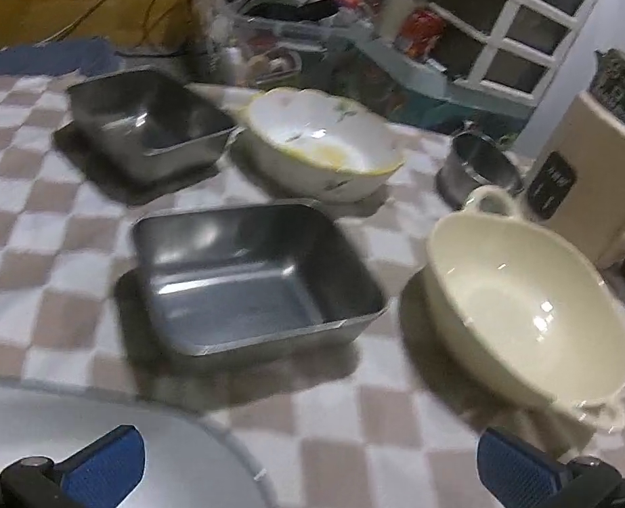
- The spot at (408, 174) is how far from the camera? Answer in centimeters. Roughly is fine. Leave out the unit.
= 49
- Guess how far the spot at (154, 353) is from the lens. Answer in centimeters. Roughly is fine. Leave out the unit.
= 26
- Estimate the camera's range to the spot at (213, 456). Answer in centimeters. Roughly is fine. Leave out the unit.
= 19
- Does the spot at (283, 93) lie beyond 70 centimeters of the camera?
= No
